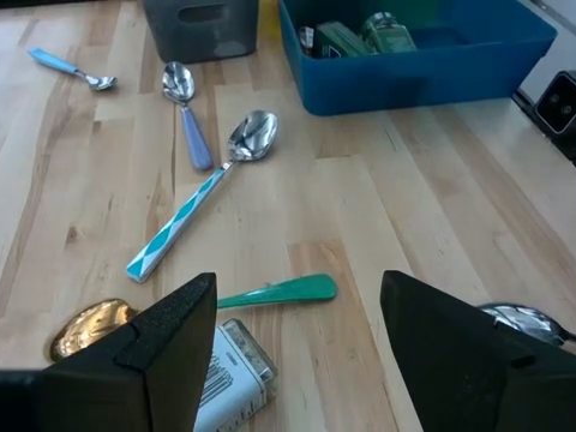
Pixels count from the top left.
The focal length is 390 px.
(1) Is the surface at (162, 126) less than 190 millimeters away from where the picture was taken?
Solution: no
(2) How much is the distance from the surface at (549, 353) to the surface at (262, 263)? Use millimetres. A rough figure will do.
Solution: They're about 237 millimeters apart.
(3) Quick one: depth of the surface at (549, 353)? Use millimetres. A rough figure will do.
Solution: Around 64 millimeters.
